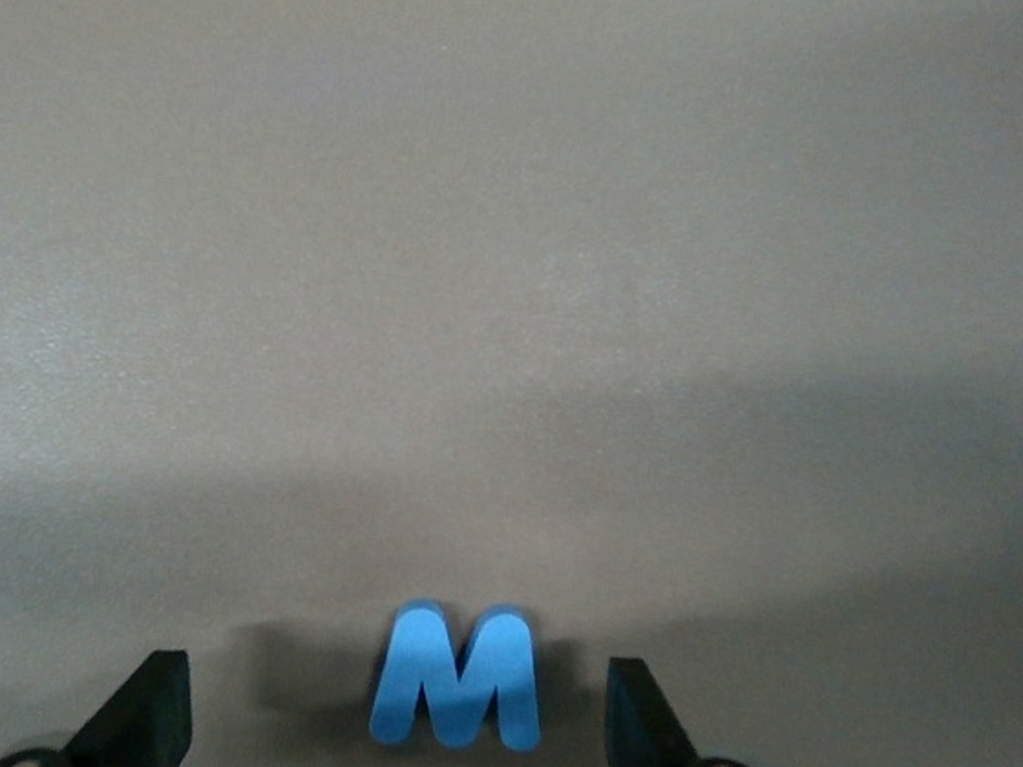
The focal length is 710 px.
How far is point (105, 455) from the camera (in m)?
0.16
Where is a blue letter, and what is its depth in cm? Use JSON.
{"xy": [497, 671], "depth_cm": 15.9}
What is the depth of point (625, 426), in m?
0.17
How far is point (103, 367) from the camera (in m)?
0.16
